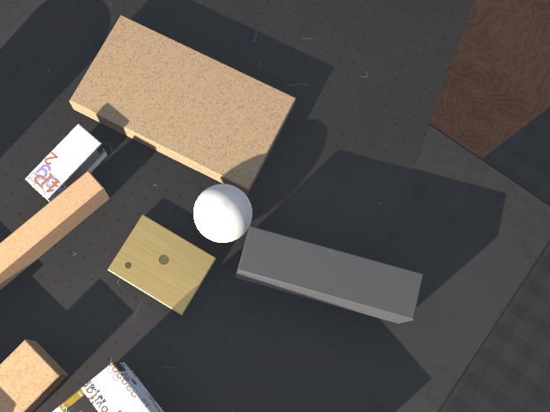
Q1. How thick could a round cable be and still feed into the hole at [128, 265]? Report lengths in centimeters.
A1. 0.5

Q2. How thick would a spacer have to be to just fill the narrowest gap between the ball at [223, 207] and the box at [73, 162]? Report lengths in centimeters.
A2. 8.1

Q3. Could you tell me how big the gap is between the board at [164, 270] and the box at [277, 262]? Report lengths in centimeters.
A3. 1.7

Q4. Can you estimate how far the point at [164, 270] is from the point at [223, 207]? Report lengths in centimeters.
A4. 6.7

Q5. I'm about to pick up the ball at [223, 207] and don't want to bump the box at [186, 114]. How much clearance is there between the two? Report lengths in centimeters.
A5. 0.4

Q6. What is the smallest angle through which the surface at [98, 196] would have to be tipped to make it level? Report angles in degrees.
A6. 89

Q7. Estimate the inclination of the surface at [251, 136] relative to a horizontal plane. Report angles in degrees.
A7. 0

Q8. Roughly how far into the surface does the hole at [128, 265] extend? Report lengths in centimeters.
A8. 0.4

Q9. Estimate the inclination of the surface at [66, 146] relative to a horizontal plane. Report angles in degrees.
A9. 0

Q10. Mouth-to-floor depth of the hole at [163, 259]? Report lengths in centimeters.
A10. 0.3

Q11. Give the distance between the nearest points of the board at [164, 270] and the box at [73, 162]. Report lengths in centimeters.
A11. 5.4

